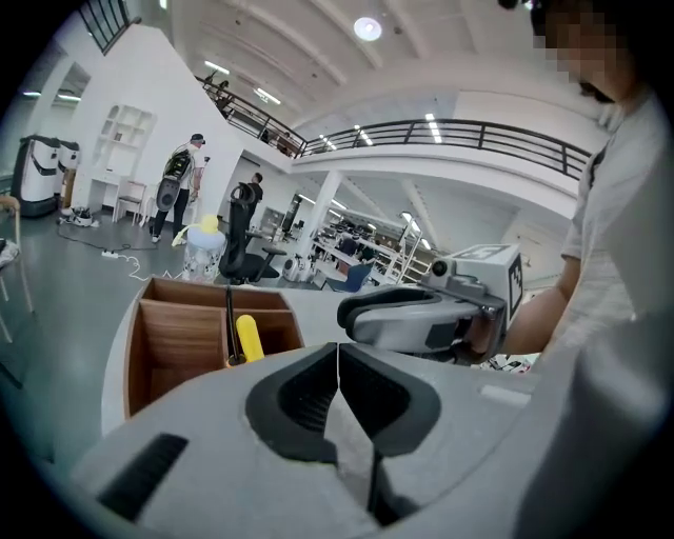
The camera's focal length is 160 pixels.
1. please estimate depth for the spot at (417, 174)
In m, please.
Close to 2.01 m.
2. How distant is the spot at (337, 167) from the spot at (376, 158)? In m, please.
That's roughly 0.97 m.
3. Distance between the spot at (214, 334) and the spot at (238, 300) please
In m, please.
Approximately 0.07 m.
